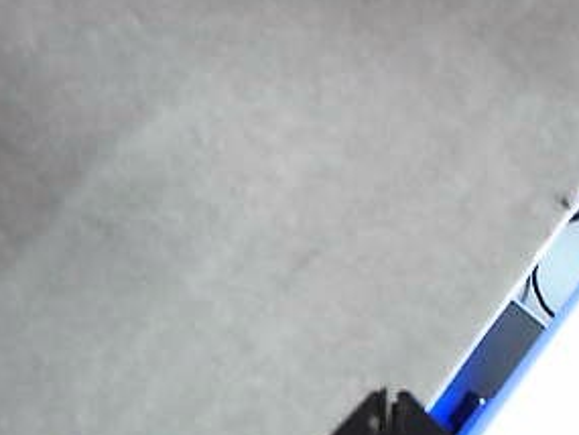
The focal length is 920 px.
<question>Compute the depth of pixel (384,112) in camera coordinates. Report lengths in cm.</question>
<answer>Depth: 43.1 centimeters.</answer>
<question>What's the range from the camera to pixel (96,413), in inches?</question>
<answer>Roughly 15.2 inches.</answer>
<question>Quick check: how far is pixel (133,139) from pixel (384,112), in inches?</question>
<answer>It comes to 4.5 inches.</answer>
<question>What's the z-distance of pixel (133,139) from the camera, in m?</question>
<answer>Roughly 0.412 meters from the viewpoint.</answer>
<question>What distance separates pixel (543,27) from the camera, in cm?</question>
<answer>45.2 centimeters, roughly.</answer>
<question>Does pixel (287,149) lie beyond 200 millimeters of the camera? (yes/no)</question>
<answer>yes</answer>
